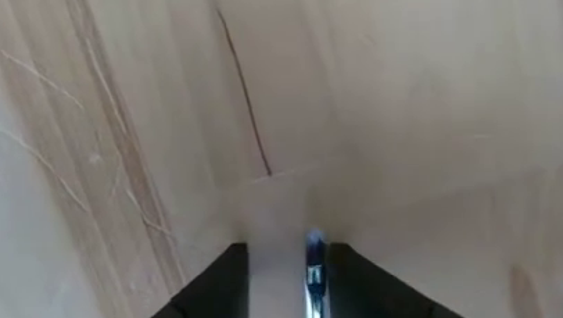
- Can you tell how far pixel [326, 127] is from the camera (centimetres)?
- Around 9.4 centimetres
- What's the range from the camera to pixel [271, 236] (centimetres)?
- Around 10.0 centimetres
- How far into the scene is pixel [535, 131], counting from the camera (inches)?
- Around 3.8 inches
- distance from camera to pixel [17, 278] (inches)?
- Around 4.0 inches
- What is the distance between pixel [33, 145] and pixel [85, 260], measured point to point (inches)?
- Around 1.1 inches
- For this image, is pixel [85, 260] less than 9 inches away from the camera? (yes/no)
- Yes
